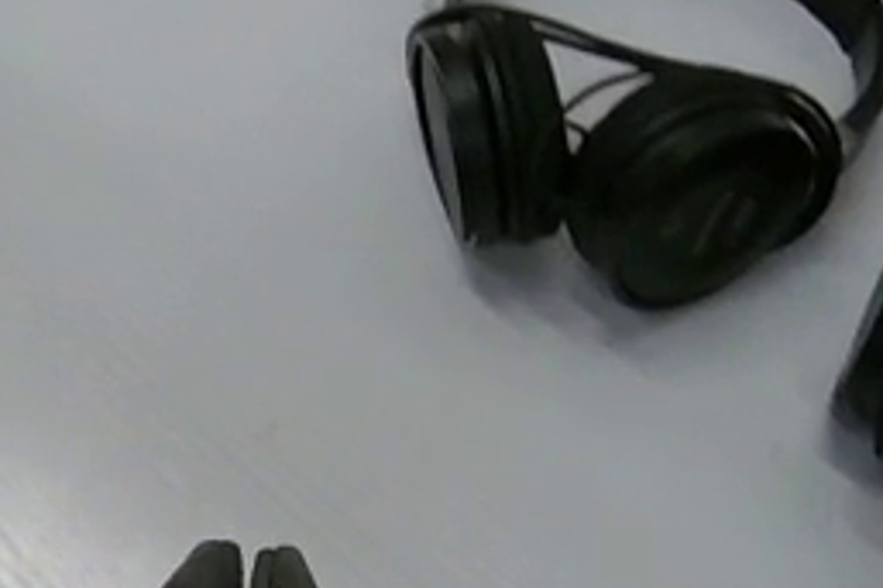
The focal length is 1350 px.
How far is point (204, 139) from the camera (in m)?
0.452
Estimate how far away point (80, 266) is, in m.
0.431
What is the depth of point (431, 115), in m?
0.408
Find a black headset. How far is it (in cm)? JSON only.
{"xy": [706, 173], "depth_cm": 36.3}
